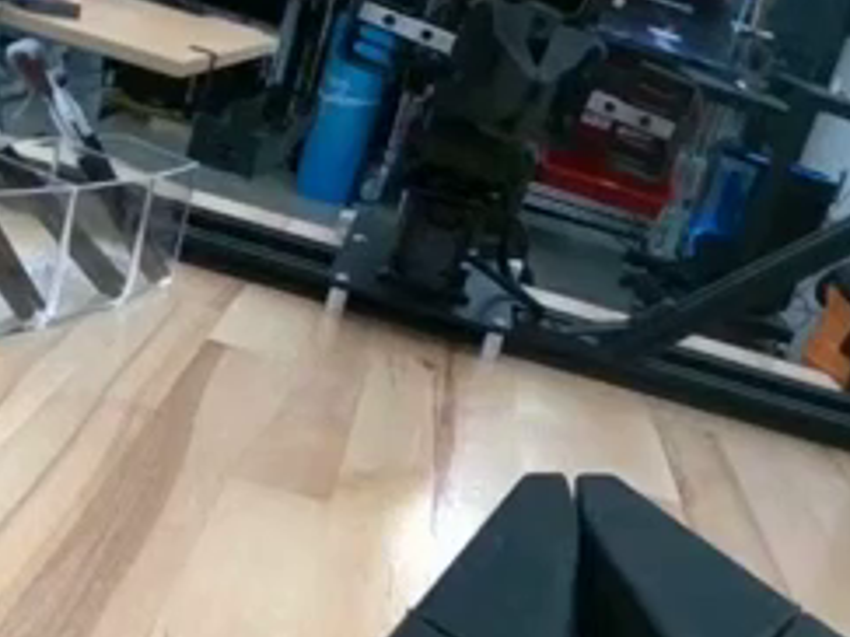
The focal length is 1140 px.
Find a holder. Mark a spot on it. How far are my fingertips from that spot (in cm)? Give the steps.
Where the fingertips would meet: at (579, 534), depth ~ 11.0 cm
Holder: at (57, 239), depth ~ 59.6 cm
Ahead = object depth - fingertip depth = 59.6 - 11.0 = 48.6 cm
Right of the fingertips ~ -23.0 cm
Down from the fingertips ~ -7.0 cm
Straight-line distance = sqrt(ahead**2 + right**2 + down**2) = sqrt(48.6**2 + (-23.0)**2 + (-7.0)**2) = 54.2 cm
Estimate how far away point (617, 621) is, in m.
0.08
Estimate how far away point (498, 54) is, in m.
0.57
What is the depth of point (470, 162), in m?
0.73
